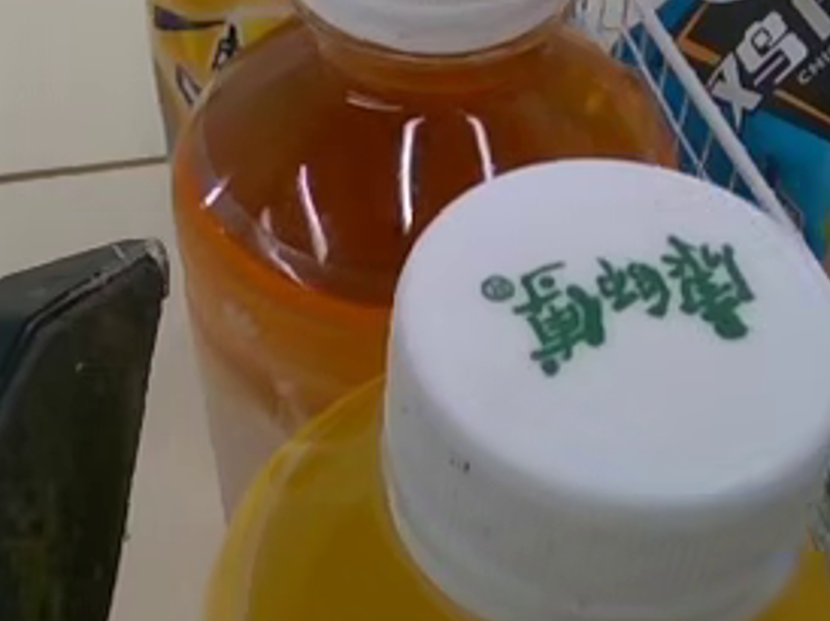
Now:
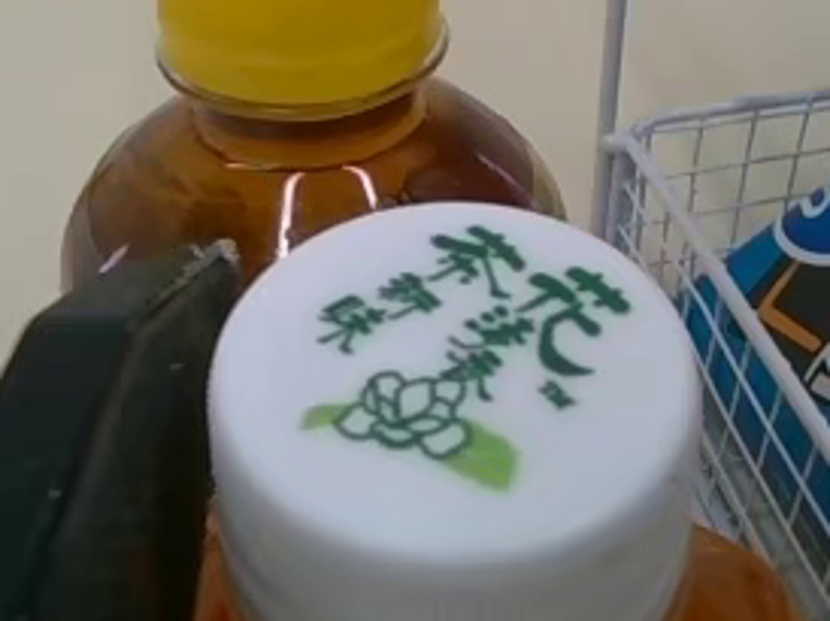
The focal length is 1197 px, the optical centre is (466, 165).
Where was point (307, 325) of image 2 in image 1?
out of view
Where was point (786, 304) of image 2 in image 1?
[696, 34]
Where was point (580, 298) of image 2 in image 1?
out of view
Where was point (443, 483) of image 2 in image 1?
out of view
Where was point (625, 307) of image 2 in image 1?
out of view
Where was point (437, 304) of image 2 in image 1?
out of view
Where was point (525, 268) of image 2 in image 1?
out of view
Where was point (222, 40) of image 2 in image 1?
out of view
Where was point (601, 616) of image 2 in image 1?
out of view
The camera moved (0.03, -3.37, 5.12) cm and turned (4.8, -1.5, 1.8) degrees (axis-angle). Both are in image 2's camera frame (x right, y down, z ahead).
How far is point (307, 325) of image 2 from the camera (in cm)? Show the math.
Same point in image 1: out of view, so can't triangulate
Estimated depth: about 7.1 cm
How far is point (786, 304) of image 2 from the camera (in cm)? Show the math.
Same point in image 1: (696, 34)
Lens distortion: small
With the camera's turn undone = (696, 34) rotated by (-4.8, 1.5, -1.8) degrees = (725, 127)
Parallax in y = 127 - 304 = -177 px
Pixels from centre = 127 - 165 = -38 px
Depth = (focal length * move down - pixels from centre * move ahead) / parallax = (1197 * (-3.37) - (-38) * 5.12) / (-177) = (-4033.89 - (-194.56)) / (-177) = -3839.33 / (-177) = 21.7 cm
